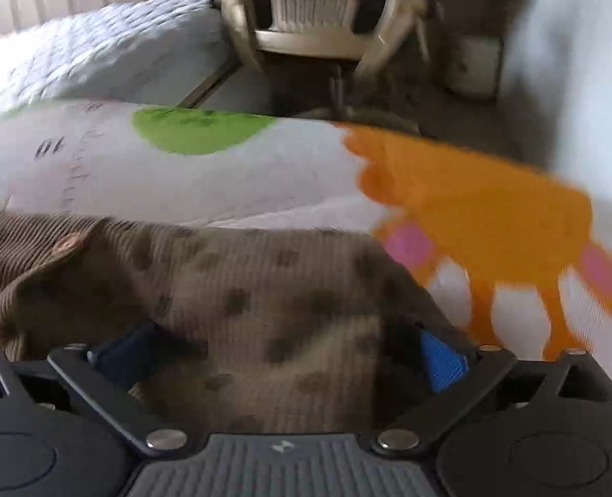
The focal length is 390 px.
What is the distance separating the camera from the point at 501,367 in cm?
7.7

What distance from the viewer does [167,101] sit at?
28.32 inches

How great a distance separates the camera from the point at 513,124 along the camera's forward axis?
1318 millimetres

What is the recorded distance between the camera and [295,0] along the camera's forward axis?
0.762 metres

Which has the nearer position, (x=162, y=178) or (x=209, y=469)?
(x=209, y=469)

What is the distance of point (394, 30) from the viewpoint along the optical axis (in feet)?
2.398

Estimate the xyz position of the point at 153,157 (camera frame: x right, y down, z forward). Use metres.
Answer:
(-0.100, -0.059, 0.235)

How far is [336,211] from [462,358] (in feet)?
0.417

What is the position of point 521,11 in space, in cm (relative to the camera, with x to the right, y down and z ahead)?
(84.3, -88.8, 111.4)

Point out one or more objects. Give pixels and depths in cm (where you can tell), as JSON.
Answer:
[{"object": "white textured bedspread", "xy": [109, 49], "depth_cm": 56.5}, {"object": "garment", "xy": [256, 297]}]

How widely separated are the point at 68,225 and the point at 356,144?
0.570 ft

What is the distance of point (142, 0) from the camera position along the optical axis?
1.097 meters

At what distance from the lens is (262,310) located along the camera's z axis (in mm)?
123

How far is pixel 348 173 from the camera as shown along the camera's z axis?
220mm

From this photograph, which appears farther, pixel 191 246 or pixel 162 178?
pixel 162 178

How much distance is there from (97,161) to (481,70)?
1709mm

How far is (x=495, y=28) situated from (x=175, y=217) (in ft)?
5.701
